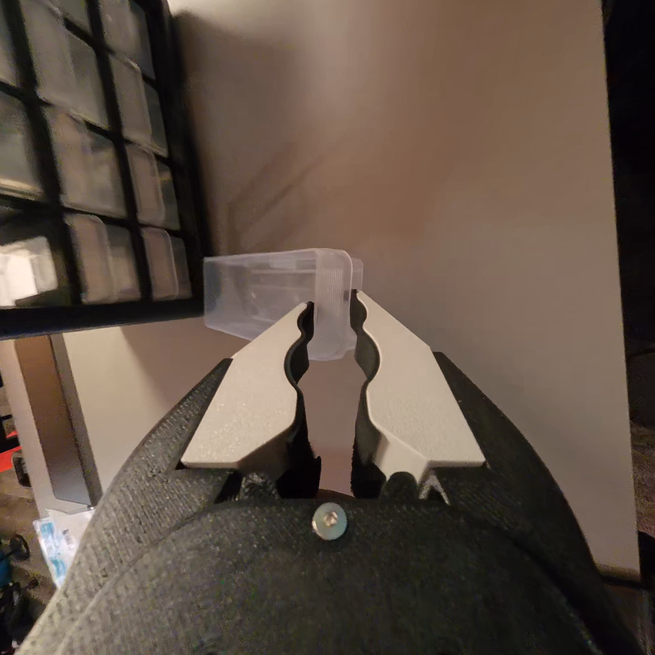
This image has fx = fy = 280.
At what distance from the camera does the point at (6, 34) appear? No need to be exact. Approx. 16 centimeters.
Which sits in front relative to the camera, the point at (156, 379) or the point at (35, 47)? The point at (35, 47).
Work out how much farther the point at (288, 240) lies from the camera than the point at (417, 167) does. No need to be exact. Approx. 4 centimeters.
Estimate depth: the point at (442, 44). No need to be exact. Approx. 18 centimeters.
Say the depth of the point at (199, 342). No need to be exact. Approx. 29 centimeters.
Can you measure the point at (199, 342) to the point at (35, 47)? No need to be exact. Approx. 22 centimeters.
